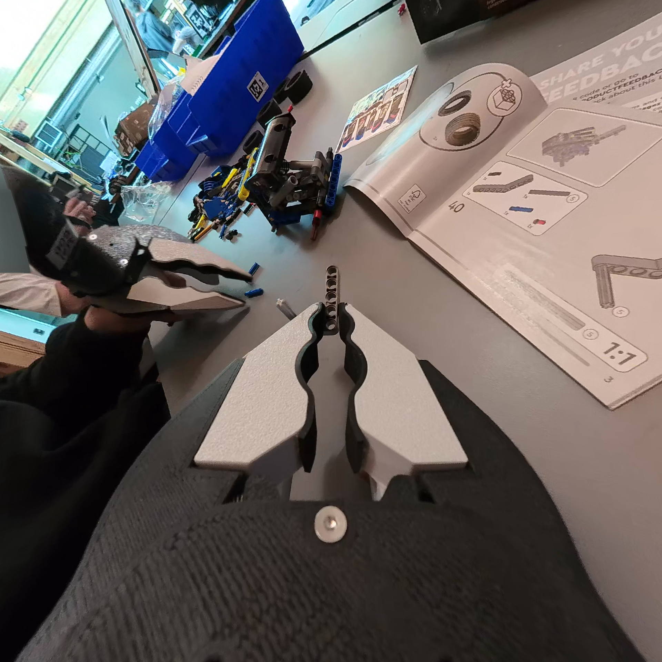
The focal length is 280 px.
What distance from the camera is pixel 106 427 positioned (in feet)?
0.865

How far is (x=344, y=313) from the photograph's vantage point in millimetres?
122

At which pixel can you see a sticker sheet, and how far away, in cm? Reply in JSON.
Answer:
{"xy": [380, 107], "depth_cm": 28.5}

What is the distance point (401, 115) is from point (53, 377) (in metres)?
0.431

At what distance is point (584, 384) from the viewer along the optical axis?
103mm

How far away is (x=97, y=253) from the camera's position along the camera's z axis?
26.0 cm

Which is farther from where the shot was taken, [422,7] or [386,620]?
[422,7]

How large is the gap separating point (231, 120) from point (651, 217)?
65.5 cm

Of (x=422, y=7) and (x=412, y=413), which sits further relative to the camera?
(x=422, y=7)

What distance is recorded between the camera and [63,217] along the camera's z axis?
0.233m

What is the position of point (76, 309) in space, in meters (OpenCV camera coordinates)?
(-0.974, -0.084, 1.062)

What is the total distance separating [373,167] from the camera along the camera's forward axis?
0.679ft

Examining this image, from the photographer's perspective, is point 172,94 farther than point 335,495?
Yes

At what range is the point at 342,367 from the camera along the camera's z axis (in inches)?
6.93

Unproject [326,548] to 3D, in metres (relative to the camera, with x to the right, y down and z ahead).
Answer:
(-0.001, 0.037, 0.047)

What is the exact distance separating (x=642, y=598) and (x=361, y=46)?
0.571 metres

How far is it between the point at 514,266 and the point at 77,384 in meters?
0.398

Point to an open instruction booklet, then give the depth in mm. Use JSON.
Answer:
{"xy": [519, 200], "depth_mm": 144}

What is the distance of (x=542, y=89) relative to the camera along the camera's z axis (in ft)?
0.557
